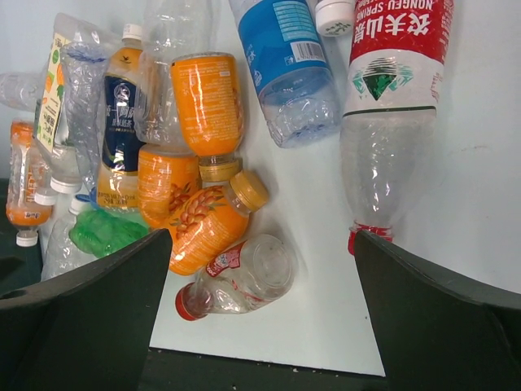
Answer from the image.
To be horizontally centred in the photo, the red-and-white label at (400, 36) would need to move left.
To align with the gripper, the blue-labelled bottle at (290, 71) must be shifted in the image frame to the left.
